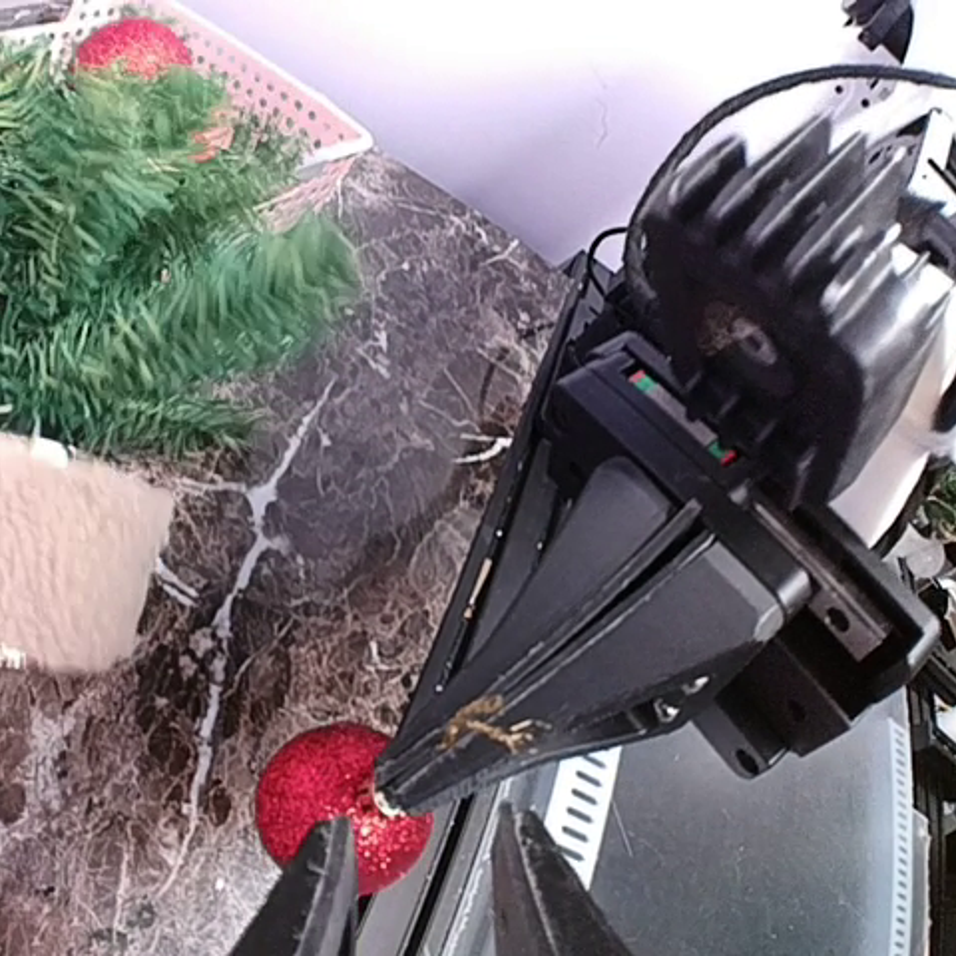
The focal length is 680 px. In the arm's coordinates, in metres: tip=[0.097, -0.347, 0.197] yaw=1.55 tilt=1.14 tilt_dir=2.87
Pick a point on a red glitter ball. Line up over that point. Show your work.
Red glitter ball: at (317, 777)
Where the gripper would land: (194, 885)
Gap right in the picture ≈ 0.004 m
Gap up in the picture ≈ 0.023 m
Picture right, in the arm's axes = (cos(yaw), sin(yaw)) = (cos(1.55), sin(1.55)) = (0.021, 1.000)
Picture up, in the arm's axes = (-sin(yaw), cos(yaw)) = (-1.000, 0.021)
Move = gap right × picture right + gap up × picture up = 0.004 × (0.021, 1.000) + 0.023 × (-1.000, 0.021) = (-0.023, 0.004) m
Goal = tip + move = (0.097, -0.347) + (-0.023, 0.004) = (0.074, -0.343) m
Length of the move = √((-0.023)² + 0.004²) = 0.023 m
Lined up before the move (within 0.02 m)? 0.023 ≥ 0.02, so no
